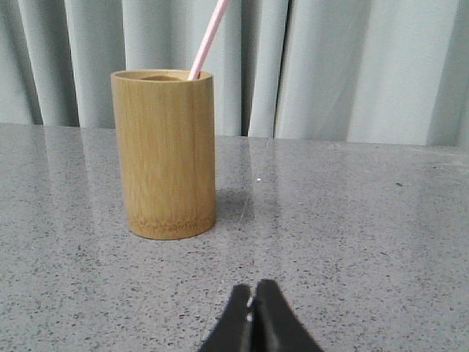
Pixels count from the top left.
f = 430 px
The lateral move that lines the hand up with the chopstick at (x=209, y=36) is 4.1cm left.
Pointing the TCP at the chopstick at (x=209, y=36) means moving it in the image up.
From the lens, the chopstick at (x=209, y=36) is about 36.3cm away.
